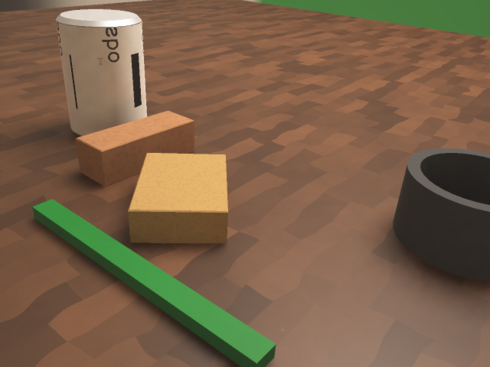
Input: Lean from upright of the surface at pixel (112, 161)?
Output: 0 deg
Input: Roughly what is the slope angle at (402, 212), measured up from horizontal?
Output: 90 deg
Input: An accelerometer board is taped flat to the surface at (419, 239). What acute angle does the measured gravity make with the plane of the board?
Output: 0 deg
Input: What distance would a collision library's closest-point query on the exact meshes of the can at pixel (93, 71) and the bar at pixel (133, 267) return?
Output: 5 inches
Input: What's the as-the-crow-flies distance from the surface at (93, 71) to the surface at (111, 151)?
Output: 4 inches
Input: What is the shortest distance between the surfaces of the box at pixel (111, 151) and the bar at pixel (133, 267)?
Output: 2 inches
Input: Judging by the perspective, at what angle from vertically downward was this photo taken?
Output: 62 deg
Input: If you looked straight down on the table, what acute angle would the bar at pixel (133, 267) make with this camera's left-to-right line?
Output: 39 deg
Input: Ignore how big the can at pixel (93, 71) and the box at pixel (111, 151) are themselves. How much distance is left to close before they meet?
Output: 1 inch
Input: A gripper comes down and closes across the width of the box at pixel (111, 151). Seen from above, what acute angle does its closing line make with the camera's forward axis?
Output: 50 deg
